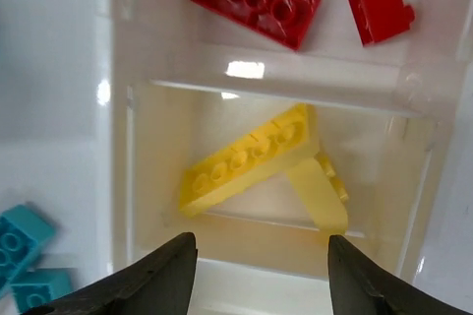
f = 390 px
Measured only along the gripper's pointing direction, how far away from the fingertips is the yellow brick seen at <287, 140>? Approx. 7.1 cm
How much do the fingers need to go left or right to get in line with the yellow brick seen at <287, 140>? 1.2 cm to the right
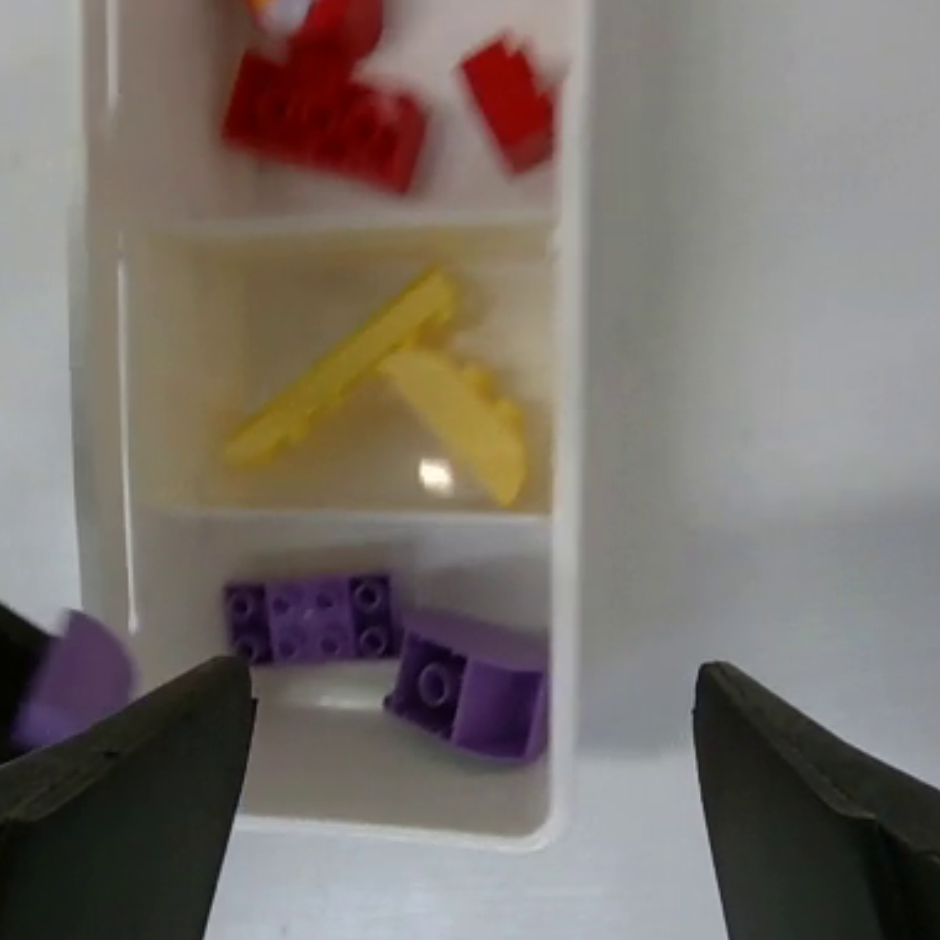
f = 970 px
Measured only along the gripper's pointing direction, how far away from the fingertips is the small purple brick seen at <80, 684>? Approx. 2.1 cm
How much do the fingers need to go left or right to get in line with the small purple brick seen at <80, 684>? 7.7 cm to the left
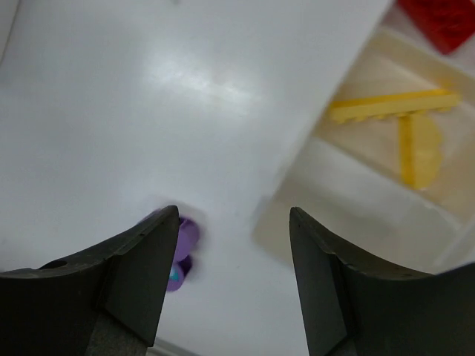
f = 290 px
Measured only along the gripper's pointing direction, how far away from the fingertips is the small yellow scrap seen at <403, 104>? Approx. 10.9 cm
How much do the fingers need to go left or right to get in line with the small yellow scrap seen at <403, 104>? 13.0 cm to the right
